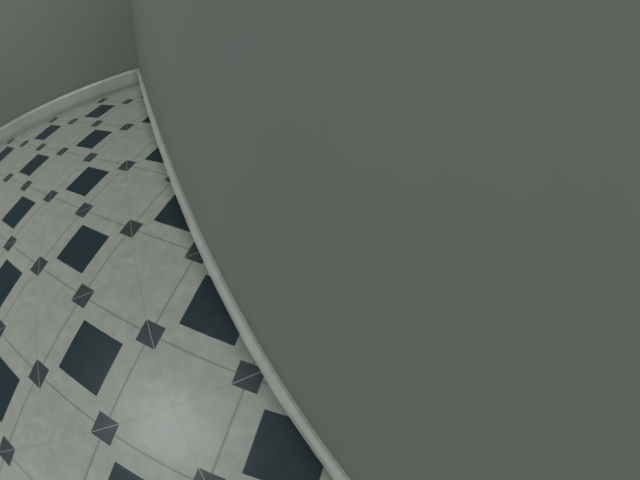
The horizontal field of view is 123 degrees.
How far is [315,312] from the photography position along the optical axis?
0.493 ft

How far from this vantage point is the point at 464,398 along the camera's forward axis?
71 mm

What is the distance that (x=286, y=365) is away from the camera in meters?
0.307

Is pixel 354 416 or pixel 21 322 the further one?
pixel 21 322

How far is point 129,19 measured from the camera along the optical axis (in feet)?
3.380

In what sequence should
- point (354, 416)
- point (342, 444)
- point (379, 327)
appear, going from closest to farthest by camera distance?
point (379, 327) → point (354, 416) → point (342, 444)

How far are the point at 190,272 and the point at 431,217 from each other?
65.6 centimetres

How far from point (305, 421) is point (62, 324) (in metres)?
0.590

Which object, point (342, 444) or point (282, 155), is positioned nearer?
point (282, 155)

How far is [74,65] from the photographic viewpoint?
1.004 meters

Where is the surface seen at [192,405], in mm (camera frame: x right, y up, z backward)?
(-232, -302, -450)

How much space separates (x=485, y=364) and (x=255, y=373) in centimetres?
52.4

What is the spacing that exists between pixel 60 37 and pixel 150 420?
1755 mm

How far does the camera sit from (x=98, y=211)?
2.331 feet

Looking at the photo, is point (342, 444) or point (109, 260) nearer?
point (342, 444)

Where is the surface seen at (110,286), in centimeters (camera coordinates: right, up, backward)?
(-49.2, -10.9, -57.3)

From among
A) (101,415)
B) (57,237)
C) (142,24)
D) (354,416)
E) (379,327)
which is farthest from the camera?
(57,237)

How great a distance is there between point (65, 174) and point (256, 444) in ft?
3.595

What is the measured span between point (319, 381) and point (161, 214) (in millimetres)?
700

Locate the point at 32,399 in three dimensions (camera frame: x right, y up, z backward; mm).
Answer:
(-624, -346, -358)

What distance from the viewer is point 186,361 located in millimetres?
502

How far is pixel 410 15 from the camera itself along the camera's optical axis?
0.043m

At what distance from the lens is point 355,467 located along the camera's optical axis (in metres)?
0.252
